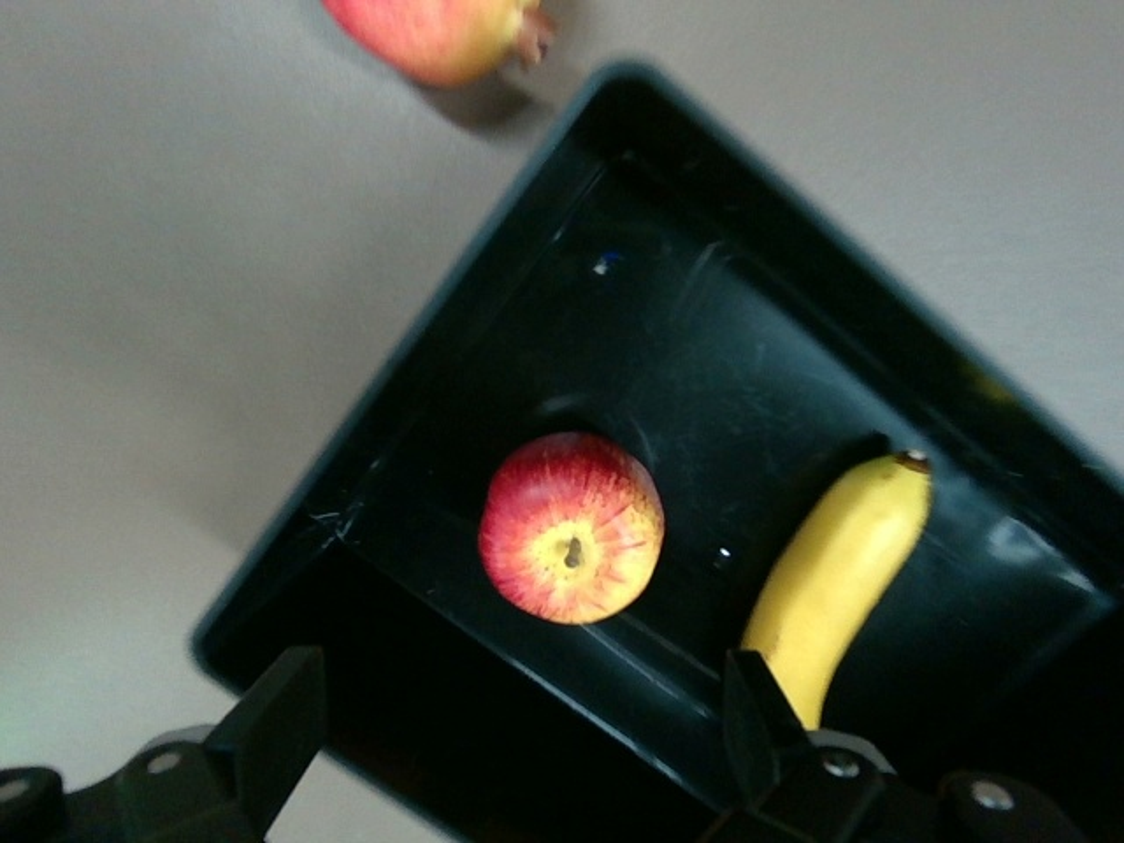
### Turning the picture 90 degrees anticlockwise into portrait, which half would hold the banana seen at (842, 566), the top or bottom?
[A] bottom
[B] top
B

### Approaching the apple seen at (571, 529) to sweep it apart from the banana seen at (842, 566): come at it from the right or left, in camera terms?
[A] right
[B] left
A

